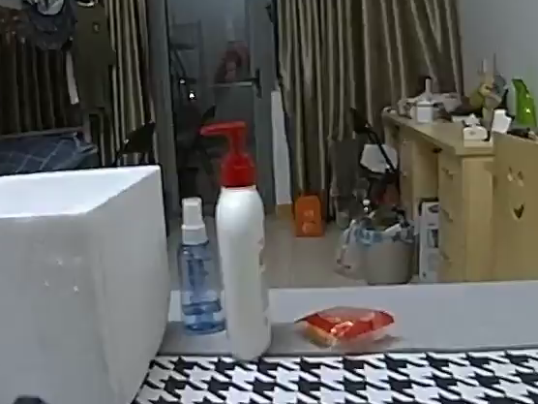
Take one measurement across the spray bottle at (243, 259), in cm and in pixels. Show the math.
Physical size ≈ 19.8 cm
Edges: (228, 122), (254, 357)
Apparent size = √((254 - 228)² + (357 - 122)²) = 236 px
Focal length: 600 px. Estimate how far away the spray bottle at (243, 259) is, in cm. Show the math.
Depth = focal length · physical size / apparent size = 600 · 19.8 / 236 = 50.3 cm
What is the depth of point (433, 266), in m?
2.691
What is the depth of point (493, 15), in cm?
292.8
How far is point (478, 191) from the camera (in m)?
1.844
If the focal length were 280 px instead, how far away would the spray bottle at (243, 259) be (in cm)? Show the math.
Depth = focal length · physical size / apparent size = 280 · 19.8 / 236 = 23.5 cm
